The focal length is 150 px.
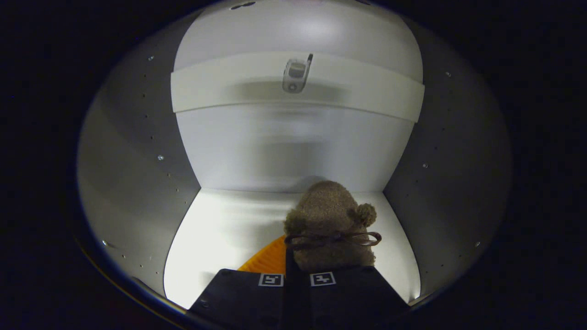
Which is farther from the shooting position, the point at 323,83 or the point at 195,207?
the point at 195,207

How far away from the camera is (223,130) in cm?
16.6

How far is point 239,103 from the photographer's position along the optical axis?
0.477ft

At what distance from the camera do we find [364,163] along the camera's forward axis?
20.7 cm

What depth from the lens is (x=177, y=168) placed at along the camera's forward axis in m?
0.169

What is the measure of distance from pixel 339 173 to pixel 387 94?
14.8 centimetres

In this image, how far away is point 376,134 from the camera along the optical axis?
17.5cm

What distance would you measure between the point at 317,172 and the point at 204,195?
0.643 ft

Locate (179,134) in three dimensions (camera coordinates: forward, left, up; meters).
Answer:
(0.162, 0.172, 0.062)

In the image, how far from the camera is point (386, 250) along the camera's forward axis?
0.468 ft

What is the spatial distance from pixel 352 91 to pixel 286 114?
8.2cm

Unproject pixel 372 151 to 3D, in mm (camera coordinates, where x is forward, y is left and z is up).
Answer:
(192, -105, 32)

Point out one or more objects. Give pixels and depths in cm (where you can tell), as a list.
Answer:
- shoe cabinet [137,151]
- fuzzy brown shoe [326,220]
- small pompom [365,214]
- dark lace bow [335,239]
- small flip phone [296,74]: 12.7 cm
- cabinet floor [229,229]: 17.4 cm

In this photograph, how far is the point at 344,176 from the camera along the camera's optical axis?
222 mm

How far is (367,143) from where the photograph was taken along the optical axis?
0.185 meters

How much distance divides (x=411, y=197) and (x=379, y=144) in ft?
0.348

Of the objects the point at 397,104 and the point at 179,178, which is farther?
the point at 179,178
